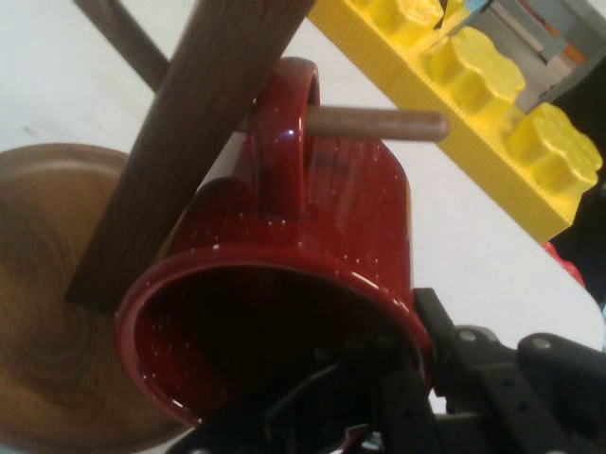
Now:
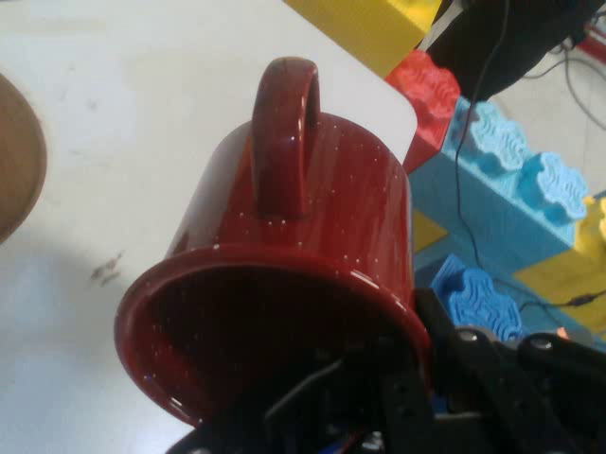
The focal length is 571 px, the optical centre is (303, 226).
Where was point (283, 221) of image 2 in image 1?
moved
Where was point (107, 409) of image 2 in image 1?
out of view
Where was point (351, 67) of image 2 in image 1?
[533, 252]
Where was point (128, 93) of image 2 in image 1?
hidden
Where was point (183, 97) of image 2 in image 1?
hidden
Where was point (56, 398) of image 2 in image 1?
out of view
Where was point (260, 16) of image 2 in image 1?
[444, 186]
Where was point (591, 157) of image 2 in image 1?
out of view
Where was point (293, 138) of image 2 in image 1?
moved
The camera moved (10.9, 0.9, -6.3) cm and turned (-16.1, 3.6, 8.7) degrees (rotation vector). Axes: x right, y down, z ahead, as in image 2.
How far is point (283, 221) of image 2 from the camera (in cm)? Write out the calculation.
Same point in image 1: it moved, so can't triangulate
Depth by eye ~ 14.2 cm
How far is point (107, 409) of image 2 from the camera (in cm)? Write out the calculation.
Same point in image 1: out of view, so can't triangulate
Depth by eye ~ 32.1 cm
